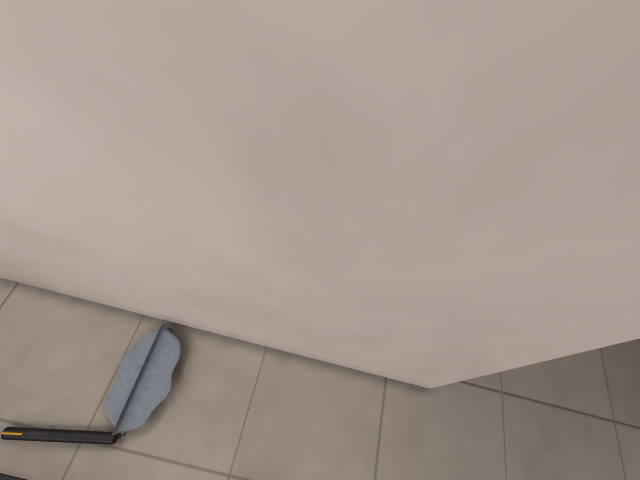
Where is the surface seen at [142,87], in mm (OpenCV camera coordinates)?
(-155, -133, 302)

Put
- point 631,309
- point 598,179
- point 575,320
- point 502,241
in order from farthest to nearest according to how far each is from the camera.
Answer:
point 575,320, point 631,309, point 502,241, point 598,179

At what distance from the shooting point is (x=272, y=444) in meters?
0.984

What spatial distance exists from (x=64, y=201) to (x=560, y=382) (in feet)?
4.953

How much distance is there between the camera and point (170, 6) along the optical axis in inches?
9.30

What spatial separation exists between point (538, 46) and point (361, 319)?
561 millimetres

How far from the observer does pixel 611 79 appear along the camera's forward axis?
0.216 meters

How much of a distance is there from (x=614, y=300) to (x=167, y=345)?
40.74 inches

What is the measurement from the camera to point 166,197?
1.484 ft

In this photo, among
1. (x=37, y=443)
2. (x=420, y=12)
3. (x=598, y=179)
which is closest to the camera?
(x=420, y=12)

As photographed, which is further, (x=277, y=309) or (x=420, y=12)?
(x=277, y=309)

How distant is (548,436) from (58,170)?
4.779ft

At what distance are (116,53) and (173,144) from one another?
9.6cm

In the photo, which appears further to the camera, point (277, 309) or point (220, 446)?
point (220, 446)

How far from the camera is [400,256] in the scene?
45.3 centimetres

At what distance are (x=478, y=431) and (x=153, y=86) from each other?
1.254 meters

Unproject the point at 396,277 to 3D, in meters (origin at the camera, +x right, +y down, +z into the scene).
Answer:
(0.112, 0.055, 0.506)

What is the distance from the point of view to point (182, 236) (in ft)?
1.781

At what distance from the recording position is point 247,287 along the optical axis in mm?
677

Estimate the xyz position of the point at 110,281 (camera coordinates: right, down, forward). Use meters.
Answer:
(-0.514, 0.102, 0.849)

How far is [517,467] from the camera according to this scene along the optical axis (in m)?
1.056

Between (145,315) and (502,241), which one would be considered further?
(145,315)

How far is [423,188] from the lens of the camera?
335mm
